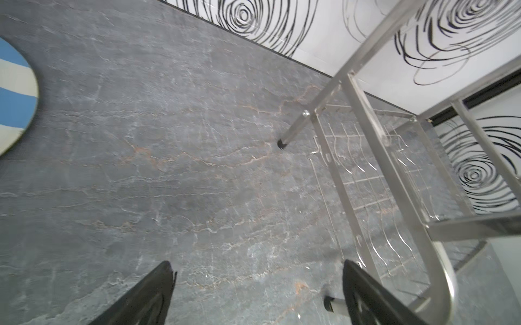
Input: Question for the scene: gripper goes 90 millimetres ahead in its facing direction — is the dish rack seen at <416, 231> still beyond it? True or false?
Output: False
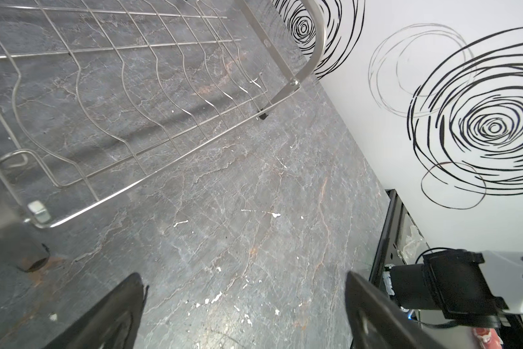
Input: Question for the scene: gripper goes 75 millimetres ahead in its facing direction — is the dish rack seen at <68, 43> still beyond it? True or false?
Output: True
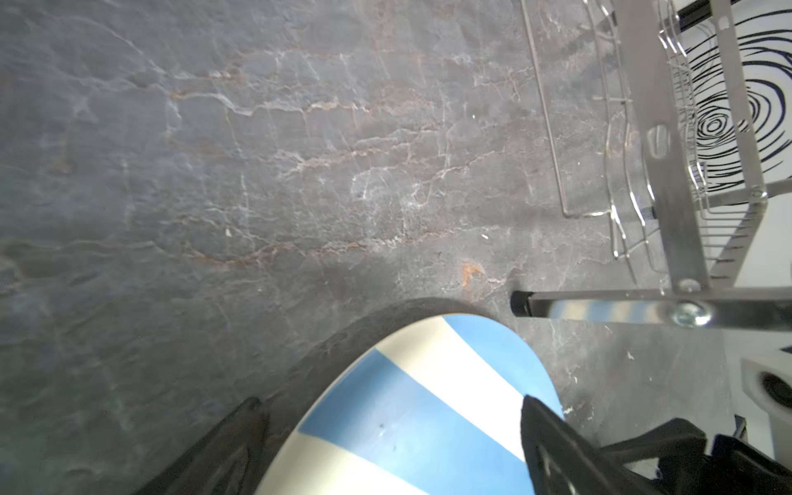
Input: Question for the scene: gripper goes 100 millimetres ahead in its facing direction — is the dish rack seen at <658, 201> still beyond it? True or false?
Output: False
